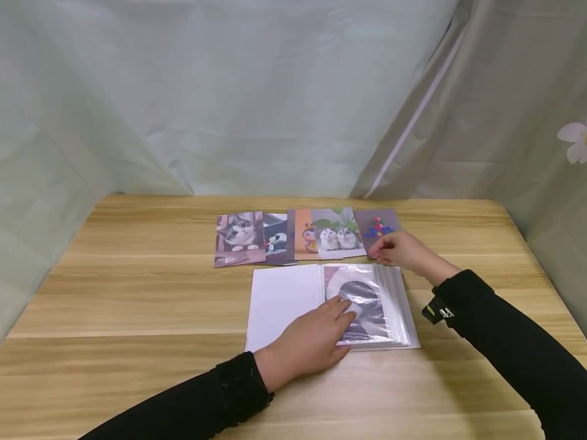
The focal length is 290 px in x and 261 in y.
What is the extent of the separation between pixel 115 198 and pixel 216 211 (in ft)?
0.827

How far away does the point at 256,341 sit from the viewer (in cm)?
49.2

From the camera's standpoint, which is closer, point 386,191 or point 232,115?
point 232,115

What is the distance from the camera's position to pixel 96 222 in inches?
27.76

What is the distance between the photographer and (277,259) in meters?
0.601

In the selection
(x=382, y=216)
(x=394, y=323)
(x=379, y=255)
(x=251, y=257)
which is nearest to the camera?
(x=394, y=323)

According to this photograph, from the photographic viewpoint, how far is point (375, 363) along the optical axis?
467mm

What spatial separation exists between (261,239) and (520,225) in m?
0.629

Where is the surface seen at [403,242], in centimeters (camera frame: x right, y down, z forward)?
(18.7, 4.1, 47.1)

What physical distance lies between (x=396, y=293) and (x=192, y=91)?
54.5cm

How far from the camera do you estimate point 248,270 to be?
58.8 centimetres

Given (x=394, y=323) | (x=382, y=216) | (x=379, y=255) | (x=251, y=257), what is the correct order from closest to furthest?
(x=394, y=323)
(x=379, y=255)
(x=251, y=257)
(x=382, y=216)

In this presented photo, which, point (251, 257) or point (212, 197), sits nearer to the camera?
point (251, 257)

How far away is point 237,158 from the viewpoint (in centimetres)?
64.8

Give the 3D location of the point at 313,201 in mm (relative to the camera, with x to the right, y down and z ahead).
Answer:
(49, -51, 717)

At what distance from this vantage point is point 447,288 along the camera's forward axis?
1.338 ft

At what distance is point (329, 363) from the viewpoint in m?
0.416

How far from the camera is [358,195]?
71.7cm

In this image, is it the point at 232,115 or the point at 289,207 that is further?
the point at 289,207

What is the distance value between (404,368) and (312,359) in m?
0.183

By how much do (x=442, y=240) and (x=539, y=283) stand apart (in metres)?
0.212

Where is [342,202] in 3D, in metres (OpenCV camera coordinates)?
(0.123, -0.048, 0.714)

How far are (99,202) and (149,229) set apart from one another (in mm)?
170
